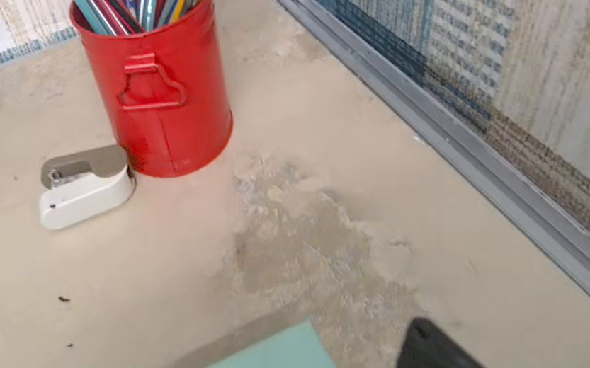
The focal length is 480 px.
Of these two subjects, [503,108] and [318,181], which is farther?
[503,108]

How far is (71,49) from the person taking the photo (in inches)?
17.18

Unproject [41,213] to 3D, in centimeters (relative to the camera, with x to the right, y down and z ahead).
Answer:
(-16.5, 2.1, 29.2)

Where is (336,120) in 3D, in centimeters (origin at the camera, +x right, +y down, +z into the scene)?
(2.8, -4.5, 37.1)

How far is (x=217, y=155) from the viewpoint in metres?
0.35

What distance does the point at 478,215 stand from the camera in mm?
321

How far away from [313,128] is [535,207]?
134 mm

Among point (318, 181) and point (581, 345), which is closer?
point (581, 345)

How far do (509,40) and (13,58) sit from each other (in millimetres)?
464

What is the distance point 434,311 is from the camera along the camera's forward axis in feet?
0.95

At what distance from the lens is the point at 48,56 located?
43.2cm

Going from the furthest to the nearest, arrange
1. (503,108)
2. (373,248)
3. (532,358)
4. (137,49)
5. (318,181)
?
(503,108) > (318,181) > (373,248) > (532,358) > (137,49)

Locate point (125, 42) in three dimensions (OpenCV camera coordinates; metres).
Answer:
(-0.094, -0.074, 0.249)

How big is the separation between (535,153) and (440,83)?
8.7 centimetres

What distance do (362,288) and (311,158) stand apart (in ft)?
0.30

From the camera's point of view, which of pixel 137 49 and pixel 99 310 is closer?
pixel 137 49

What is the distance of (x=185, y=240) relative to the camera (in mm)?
309

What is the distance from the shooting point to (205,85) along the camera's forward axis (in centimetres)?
30.4

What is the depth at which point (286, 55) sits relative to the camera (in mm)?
418

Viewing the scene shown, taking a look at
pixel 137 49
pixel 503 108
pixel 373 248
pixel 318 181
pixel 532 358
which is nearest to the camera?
pixel 137 49

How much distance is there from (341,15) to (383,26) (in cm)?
7.2

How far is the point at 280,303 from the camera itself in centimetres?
28.8

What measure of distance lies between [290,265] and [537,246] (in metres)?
0.13
